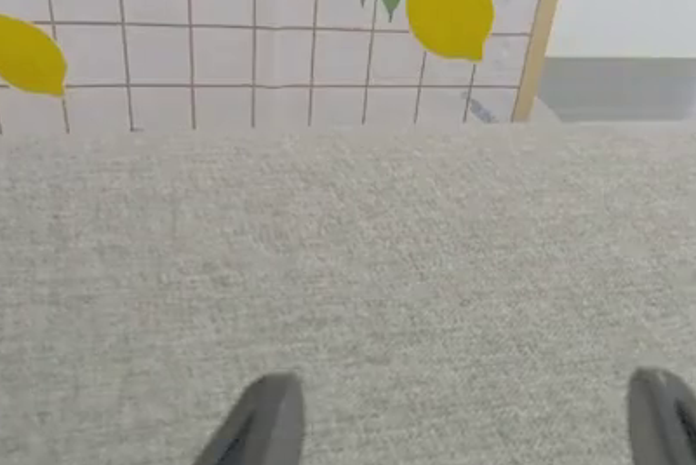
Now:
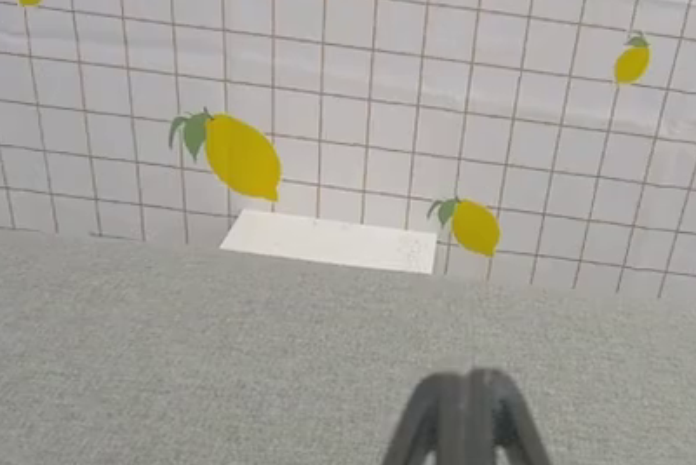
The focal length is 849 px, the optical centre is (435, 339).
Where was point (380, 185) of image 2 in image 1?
out of view
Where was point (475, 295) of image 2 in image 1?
out of view
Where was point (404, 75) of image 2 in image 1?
out of view
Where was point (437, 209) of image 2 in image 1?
out of view
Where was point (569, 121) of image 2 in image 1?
out of view
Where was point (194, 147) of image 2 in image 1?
out of view
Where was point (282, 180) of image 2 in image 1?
out of view
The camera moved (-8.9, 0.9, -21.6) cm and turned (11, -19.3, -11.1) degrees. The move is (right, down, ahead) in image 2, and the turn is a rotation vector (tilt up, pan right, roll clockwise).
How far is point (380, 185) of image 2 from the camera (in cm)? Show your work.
Match in image 1: out of view, so can't triangulate
Depth ~ 92.4 cm
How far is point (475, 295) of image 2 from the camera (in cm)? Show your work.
Match in image 1: out of view, so can't triangulate
Depth ~ 41.8 cm
